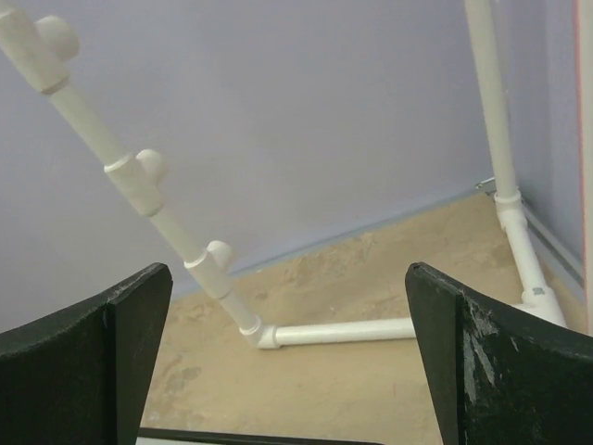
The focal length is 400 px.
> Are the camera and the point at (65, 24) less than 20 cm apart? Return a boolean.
False
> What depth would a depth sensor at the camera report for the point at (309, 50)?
It's 56.9 cm away.
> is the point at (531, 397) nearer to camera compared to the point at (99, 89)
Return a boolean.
True
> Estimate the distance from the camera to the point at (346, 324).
Somewhere near 52.9 cm.
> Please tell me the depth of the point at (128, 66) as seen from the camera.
57.3 cm or so.
